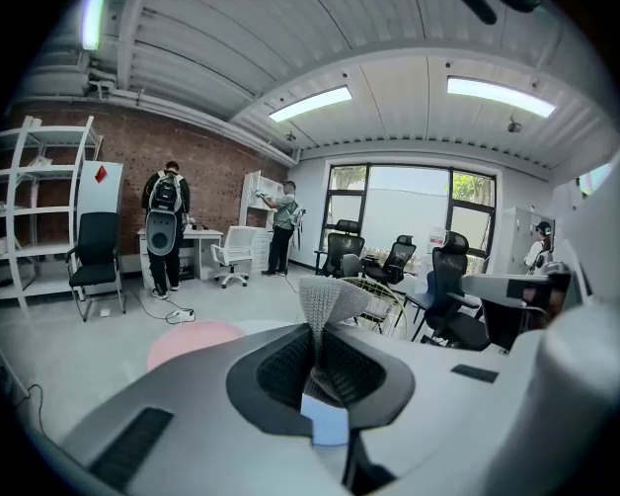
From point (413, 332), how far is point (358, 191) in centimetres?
267.9

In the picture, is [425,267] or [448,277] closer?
[448,277]

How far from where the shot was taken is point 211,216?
2.362 m

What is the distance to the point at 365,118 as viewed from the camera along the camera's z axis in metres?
1.805

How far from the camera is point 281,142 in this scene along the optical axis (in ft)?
9.596

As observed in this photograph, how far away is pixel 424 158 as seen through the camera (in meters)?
2.002

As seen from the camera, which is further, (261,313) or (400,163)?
(400,163)

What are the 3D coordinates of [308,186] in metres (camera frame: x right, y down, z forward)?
(-0.038, -1.430, 3.306)

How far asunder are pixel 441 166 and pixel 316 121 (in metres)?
2.418

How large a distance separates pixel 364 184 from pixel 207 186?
9.743 ft

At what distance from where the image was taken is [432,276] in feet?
4.598

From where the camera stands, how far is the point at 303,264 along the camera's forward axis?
3548 mm

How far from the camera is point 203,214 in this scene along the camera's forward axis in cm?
223.8

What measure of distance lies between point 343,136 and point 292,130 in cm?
97.7

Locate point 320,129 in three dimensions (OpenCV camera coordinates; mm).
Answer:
(180, -2181, 2333)

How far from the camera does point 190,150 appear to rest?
1.770 meters

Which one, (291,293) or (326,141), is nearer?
(291,293)
